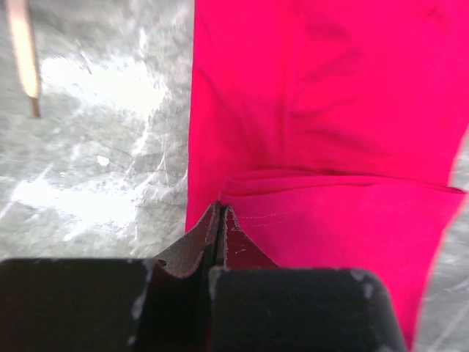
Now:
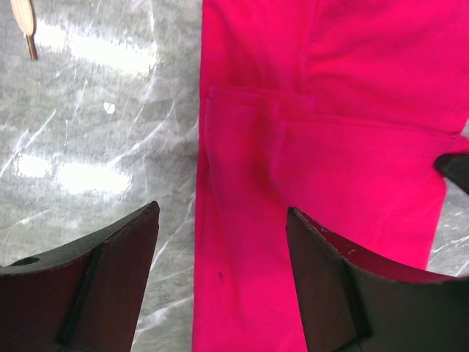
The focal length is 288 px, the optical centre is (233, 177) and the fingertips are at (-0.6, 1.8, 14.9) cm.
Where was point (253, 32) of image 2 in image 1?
[239, 95]
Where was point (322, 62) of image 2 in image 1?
[305, 121]
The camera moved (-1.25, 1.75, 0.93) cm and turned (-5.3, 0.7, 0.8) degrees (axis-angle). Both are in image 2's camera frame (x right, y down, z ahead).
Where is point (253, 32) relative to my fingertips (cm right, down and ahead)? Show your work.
Same point in image 1: (239, 95)
Lens distortion: small
Without the rotation = (239, 95) rotated by (5.3, -0.7, -0.8) degrees = (234, 65)
Disparity in y = 65 - 32 = 33 px
Pixels from centre = 65 - 177 = -112 px
Depth = (focal length × move down - pixels from centre × move ahead) / disparity = (288 × 1.75 - (-112) × 0.93) / 33 = (504 - (-104.16)) / 33 = 608.16 / 33 = 18.4 cm
Right of the camera = (x - centre x) × depth / focal length = (253 - 233) × 18.4 / 288 = 1.3 cm
Down from the camera = (y - centre y) × depth / focal length = (32 - 177) × 18.4 / 288 = -9.3 cm
From the fingertips = (right, down, depth) - fingertips = (1.3, -9.3, 18.4) - (-0.6, 1.8, 14.9) = (1.9, -11.1, 3.5) cm
Between the fingers? no
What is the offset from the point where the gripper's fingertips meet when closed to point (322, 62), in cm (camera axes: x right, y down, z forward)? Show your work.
Same point in image 1: (305, 121)
Lens distortion: small
Without the rotation = (305, 121) rotated by (5.3, -0.7, -0.8) degrees = (302, 92)
Disparity in y = 92 - 62 = 30 px
Pixels from centre = 92 - 177 = -85 px
Depth = (focal length × move down - pixels from centre × move ahead) / disparity = (288 × 1.75 - (-85) × 0.93) / 30 = (504 - (-79.05)) / 30 = 583.05 / 30 = 19.4 cm
Right of the camera = (x - centre x) × depth / focal length = (322 - 233) × 19.4 / 288 = 6.0 cm
Down from the camera = (y - centre y) × depth / focal length = (62 - 177) × 19.4 / 288 = -7.7 cm
From the fingertips = (right, down, depth) - fingertips = (6.0, -7.7, 19.4) - (-0.6, 1.8, 14.9) = (6.6, -9.5, 4.5) cm
Between the fingers? no
